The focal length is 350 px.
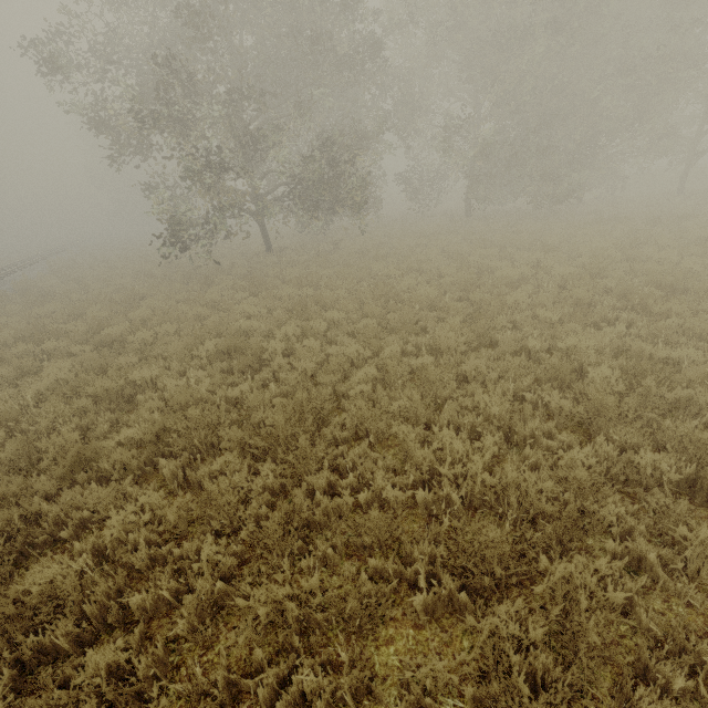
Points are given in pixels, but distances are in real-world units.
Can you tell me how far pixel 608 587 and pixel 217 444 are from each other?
4.68 meters

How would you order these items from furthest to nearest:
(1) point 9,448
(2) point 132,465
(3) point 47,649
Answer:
(1) point 9,448
(2) point 132,465
(3) point 47,649

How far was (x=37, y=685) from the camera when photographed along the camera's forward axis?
292cm

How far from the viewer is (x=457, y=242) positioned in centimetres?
1653

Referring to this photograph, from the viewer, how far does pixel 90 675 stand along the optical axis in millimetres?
2746

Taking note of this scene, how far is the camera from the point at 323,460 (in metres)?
4.56

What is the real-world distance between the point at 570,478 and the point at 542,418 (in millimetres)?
1318

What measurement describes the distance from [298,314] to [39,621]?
717cm

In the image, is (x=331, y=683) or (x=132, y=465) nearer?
(x=331, y=683)

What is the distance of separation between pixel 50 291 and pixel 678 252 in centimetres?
2642

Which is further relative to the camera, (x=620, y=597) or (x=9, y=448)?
(x=9, y=448)

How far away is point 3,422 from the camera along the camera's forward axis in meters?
6.29

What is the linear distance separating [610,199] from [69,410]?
30.8m

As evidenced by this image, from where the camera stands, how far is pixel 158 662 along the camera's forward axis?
9.27 ft

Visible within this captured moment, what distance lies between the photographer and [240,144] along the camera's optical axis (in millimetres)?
14305

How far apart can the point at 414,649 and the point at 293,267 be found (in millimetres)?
14974

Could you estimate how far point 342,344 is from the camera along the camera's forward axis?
26.4 feet

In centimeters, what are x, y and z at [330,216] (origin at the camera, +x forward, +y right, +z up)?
(2158, -145, 840)

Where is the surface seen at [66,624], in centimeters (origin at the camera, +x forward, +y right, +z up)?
(307, -249, -235)

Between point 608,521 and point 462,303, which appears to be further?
point 462,303

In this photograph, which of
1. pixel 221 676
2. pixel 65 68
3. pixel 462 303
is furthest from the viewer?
pixel 65 68
